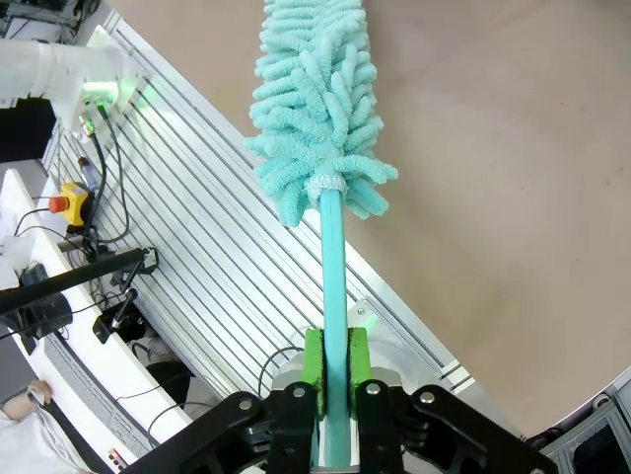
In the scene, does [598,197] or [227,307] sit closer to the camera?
[598,197]

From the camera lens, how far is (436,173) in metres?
0.340

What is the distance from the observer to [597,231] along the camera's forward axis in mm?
278

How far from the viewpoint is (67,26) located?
59.04 inches

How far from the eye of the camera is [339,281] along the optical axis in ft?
0.463

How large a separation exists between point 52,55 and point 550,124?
2.462 ft

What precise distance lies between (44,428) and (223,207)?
1190 mm

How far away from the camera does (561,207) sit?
0.957 feet

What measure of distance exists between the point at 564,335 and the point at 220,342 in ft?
1.961

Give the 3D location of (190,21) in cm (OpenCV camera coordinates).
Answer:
(-15.9, -31.2, 41.3)

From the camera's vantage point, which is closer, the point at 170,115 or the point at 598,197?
the point at 598,197

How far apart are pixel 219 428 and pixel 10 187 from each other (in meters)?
1.085

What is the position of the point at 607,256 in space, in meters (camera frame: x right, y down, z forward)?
(0.311, 0.009, 0.277)

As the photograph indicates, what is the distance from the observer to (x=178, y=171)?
64.0 cm

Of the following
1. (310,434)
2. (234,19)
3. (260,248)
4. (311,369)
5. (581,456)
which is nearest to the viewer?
(310,434)

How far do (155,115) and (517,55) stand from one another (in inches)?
24.27

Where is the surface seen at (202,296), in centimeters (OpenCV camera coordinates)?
(-20.1, 9.7, 68.2)

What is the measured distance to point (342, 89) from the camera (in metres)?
0.151

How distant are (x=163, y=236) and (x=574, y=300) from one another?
27.41 inches

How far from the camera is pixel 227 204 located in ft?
2.041

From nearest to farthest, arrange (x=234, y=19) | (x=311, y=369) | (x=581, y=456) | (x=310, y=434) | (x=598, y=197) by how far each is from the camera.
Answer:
(x=310, y=434)
(x=311, y=369)
(x=598, y=197)
(x=234, y=19)
(x=581, y=456)

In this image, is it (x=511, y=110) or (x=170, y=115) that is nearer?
(x=511, y=110)

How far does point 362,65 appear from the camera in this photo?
0.164 metres
